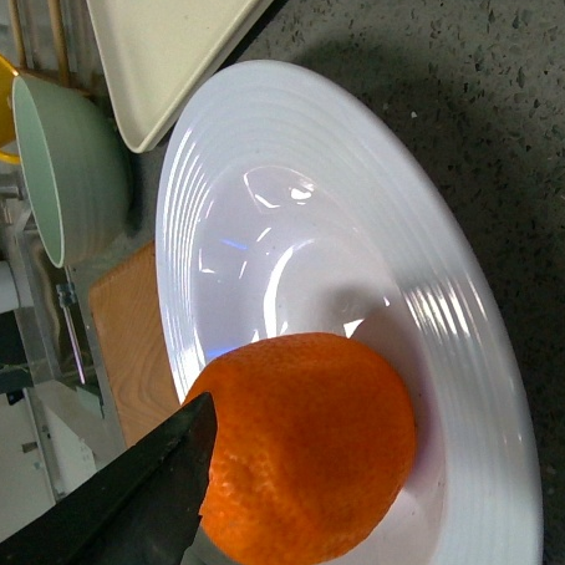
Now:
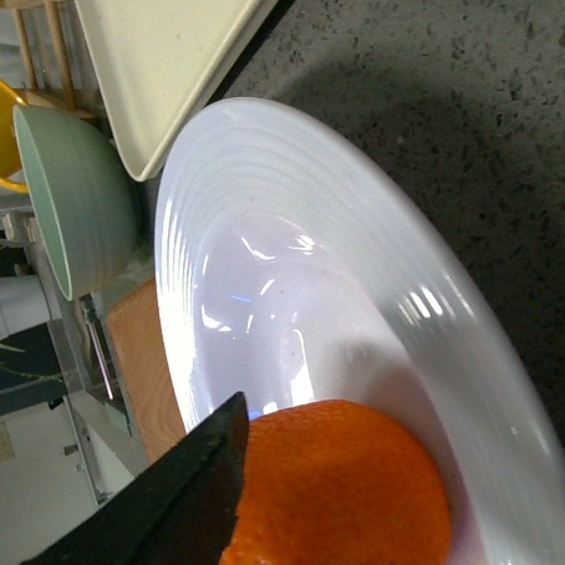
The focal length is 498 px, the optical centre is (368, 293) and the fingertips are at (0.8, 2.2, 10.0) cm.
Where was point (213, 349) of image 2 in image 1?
[206, 291]
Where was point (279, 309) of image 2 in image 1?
[274, 255]
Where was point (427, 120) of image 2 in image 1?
[408, 89]
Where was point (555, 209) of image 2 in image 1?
[507, 157]
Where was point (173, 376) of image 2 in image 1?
[165, 323]
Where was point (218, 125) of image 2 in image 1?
[233, 84]
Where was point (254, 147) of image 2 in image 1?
[265, 102]
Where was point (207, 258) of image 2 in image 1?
[209, 207]
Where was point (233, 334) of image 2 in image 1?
[226, 278]
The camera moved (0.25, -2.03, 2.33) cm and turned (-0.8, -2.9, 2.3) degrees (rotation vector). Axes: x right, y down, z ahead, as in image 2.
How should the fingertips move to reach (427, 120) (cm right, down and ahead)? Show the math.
Same point in image 1: (408, 89)
Lens distortion: small
Without the rotation = (408, 89) rotated by (0.8, 2.9, -2.3) degrees = (425, 78)
Disparity in y = 78 - 120 = -42 px
Pixels from centre = 78 - 293 = -215 px
Depth = (focal length * move down - pixels from centre * move ahead) / disparity = (498 * (-2.03) - (-215) * 2.33) / (-42) = (-1010.94 - (-500.95)) / (-42) = -509.99 / (-42) = 12.1 cm
Right of the camera = (x - centre x) * depth / focal length = (427 - 368) * 12.1 / 498 = 1.4 cm
Down from the camera = (y - centre y) * depth / focal length = (120 - 293) * 12.1 / 498 = -4.2 cm
Offset = (right, down, depth) - fingertips = (1.4, -4.2, 12.1) - (0.8, 2.2, 10.0) = (0.6, -6.4, 2.1) cm
Between the fingers? no
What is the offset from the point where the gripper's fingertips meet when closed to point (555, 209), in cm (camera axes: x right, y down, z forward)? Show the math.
Same point in image 1: (507, 157)
Lens distortion: small
Without the rotation = (507, 157) rotated by (0.8, 2.9, -2.3) degrees = (529, 141)
Disparity in y = 141 - 209 = -68 px
Pixels from centre = 141 - 293 = -152 px
Depth = (focal length * move down - pixels from centre * move ahead) / disparity = (498 * (-2.03) - (-152) * 2.33) / (-68) = (-1010.94 - (-354.16)) / (-68) = -656.78 / (-68) = 9.7 cm
Right of the camera = (x - centre x) * depth / focal length = (555 - 368) * 9.7 / 498 = 3.6 cm
Down from the camera = (y - centre y) * depth / focal length = (209 - 293) * 9.7 / 498 = -1.6 cm
Offset = (right, down, depth) - fingertips = (3.6, -1.6, 9.7) - (0.8, 2.2, 10.0) = (2.8, -3.8, -0.3) cm
Between the fingers? no
